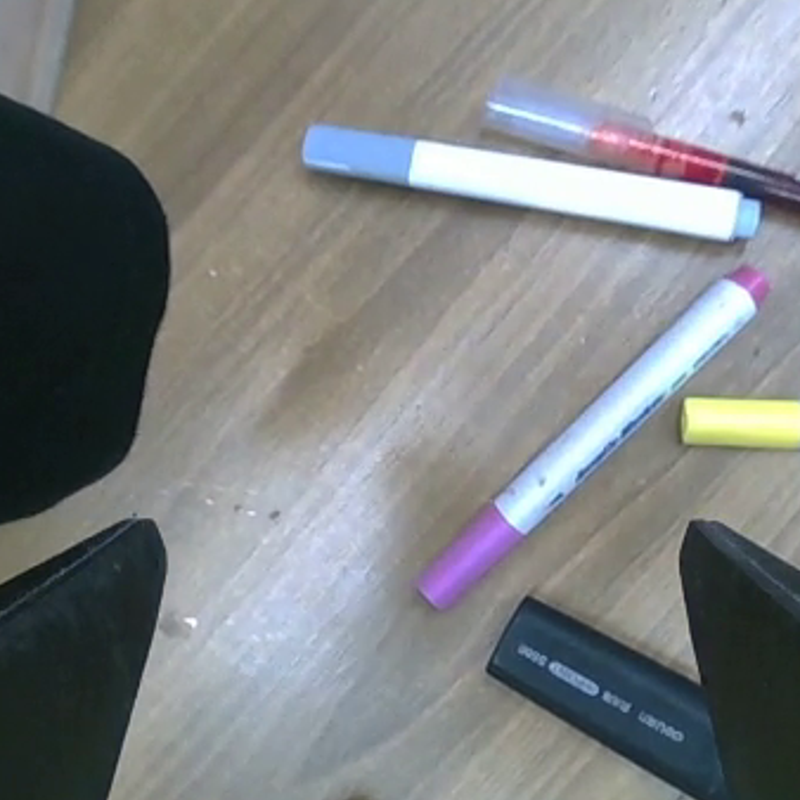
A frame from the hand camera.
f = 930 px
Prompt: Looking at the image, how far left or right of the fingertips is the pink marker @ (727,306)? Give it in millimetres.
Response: Best guess: 76 mm right.

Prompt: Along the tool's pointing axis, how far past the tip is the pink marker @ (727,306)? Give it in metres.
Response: Approx. 0.096 m.

